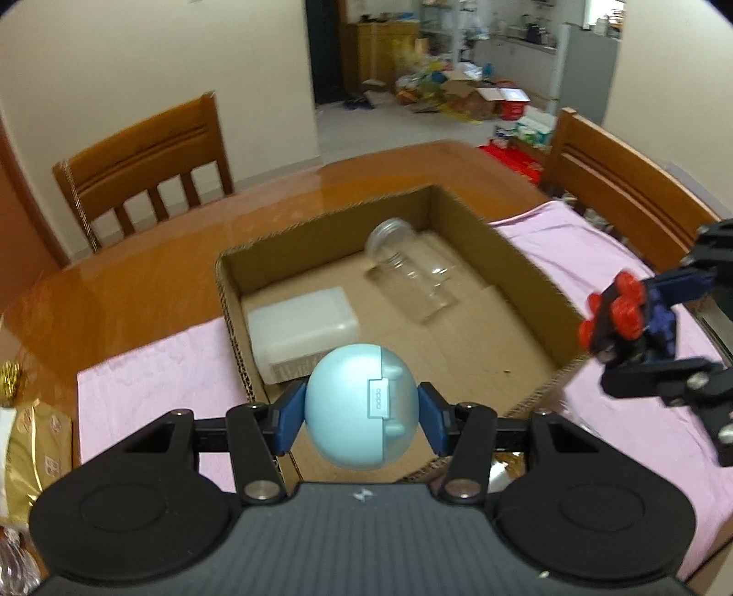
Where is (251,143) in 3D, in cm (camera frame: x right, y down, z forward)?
(-64.9, -96.6, 175.4)

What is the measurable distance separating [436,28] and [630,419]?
13.749 ft

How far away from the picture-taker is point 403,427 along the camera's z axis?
0.420ft

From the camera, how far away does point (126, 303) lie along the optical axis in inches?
13.91

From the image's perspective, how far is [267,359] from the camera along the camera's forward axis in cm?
23.8

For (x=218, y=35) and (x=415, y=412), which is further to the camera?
(x=218, y=35)

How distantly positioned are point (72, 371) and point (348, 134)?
2.577 m

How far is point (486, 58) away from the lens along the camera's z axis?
3.374 m

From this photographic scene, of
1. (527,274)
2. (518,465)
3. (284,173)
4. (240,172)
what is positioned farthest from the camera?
(284,173)

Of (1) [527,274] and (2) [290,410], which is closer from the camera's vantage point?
(2) [290,410]

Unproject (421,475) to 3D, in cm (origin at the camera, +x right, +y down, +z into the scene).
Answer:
(3.3, 9.2, 17.0)

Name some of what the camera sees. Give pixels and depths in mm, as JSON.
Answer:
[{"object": "white box", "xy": [305, 337], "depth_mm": 246}, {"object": "light-blue round case", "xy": [362, 406], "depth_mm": 127}]

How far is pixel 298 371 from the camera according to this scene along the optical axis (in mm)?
251

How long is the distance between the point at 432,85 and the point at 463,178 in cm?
300.0

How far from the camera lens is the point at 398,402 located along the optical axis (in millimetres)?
131

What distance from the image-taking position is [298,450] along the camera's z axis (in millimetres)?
235

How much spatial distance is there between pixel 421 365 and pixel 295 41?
1916 millimetres

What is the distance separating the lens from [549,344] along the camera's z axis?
0.895 feet
